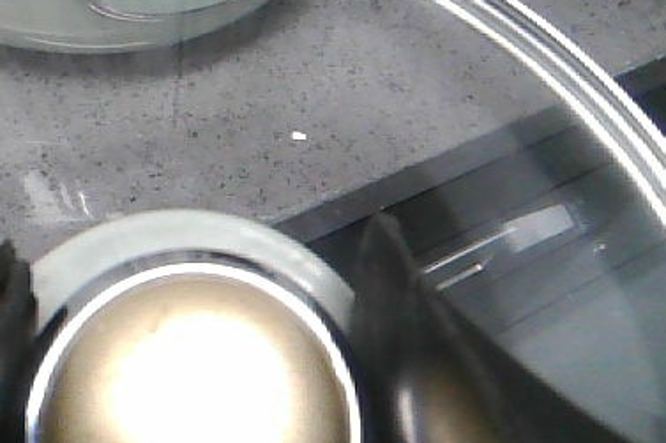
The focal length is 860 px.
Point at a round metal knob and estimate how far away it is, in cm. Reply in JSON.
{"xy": [195, 420], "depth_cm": 9.9}
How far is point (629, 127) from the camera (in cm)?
17.8
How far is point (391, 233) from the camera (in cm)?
11.9
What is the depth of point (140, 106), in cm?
36.4
